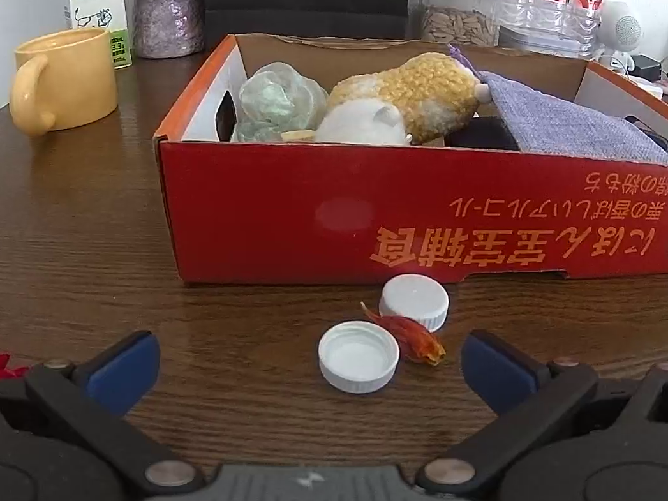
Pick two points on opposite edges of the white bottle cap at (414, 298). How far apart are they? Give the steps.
Actual size ≈ 2.9 cm
Edge pixels: (383, 288), (447, 310)
Apparent size = √((447 - 383)² + (310 - 288)²) = 68 px
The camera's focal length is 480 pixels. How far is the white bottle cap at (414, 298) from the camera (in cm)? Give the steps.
Distance from the camera = focal length · actual size / apparent size = 480 · 2.9 / 68 = 20.5 cm
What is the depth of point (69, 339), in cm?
18.2
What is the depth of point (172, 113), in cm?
19.9
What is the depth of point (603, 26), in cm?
59.0
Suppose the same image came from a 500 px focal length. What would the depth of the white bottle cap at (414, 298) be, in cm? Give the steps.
Distance from the camera = focal length · actual size / apparent size = 500 · 2.9 / 68 = 21.3 cm
